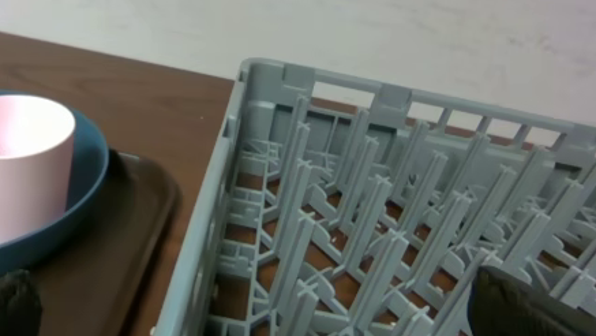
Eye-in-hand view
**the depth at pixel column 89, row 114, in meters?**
Approximately 0.452 m

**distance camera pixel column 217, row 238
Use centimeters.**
Approximately 27.1 cm

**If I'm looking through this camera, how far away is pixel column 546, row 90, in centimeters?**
Approximately 62.2 cm

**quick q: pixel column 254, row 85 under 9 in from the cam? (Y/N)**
N

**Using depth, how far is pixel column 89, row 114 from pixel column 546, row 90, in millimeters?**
Approximately 578 mm

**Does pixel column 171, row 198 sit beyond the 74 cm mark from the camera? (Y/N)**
N

